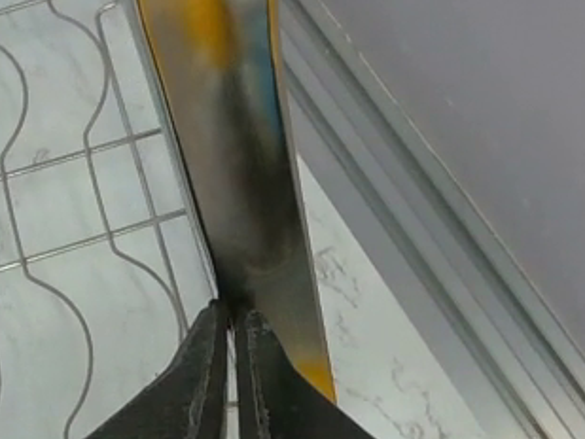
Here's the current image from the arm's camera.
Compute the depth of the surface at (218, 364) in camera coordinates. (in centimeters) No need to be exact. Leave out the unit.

11

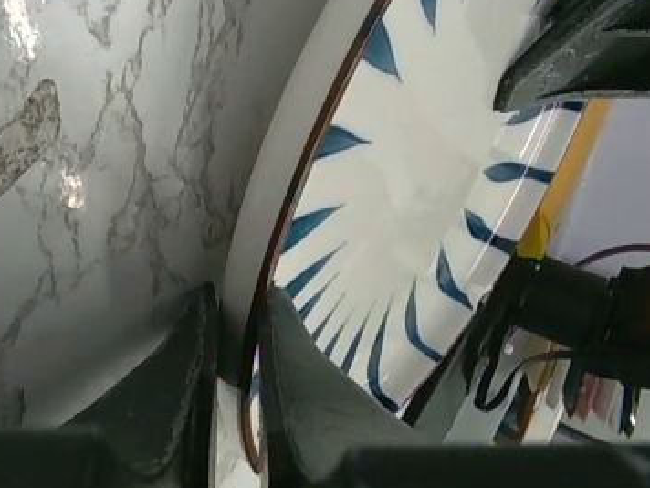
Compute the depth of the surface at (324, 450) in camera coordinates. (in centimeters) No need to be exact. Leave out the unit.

7

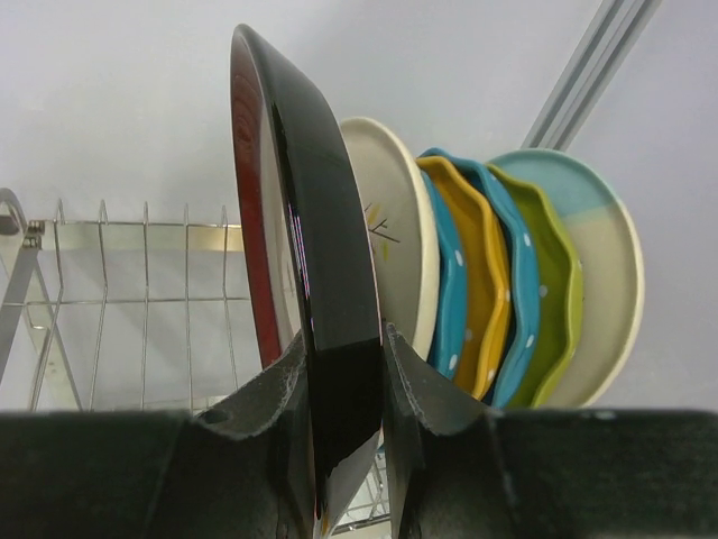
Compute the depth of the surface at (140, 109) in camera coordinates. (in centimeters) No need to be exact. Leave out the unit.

31

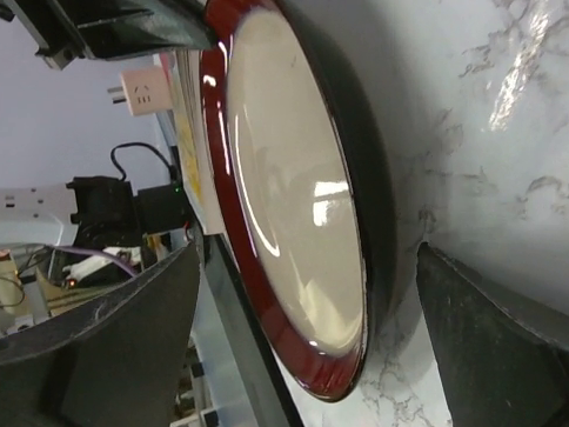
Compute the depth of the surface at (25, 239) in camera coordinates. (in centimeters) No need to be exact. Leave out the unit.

54

